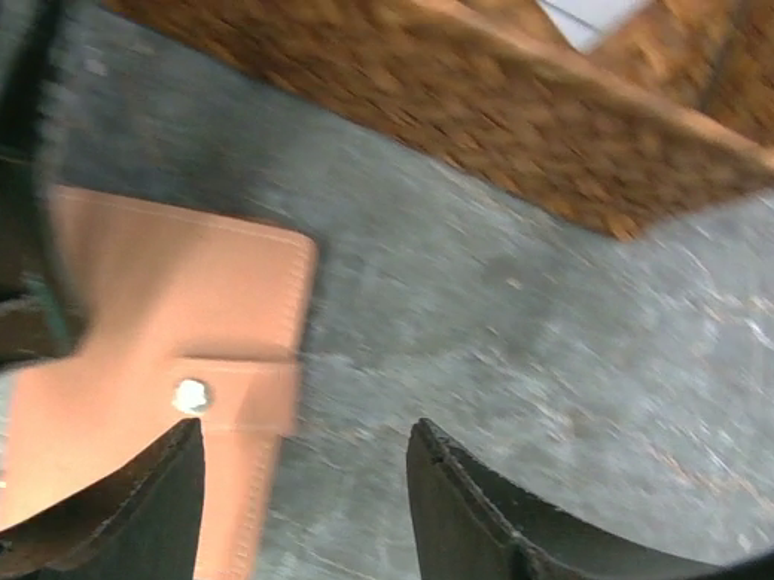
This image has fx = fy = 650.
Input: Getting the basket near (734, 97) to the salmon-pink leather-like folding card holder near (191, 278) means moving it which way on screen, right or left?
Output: left
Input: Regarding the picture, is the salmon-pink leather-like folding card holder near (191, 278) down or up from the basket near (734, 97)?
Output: down
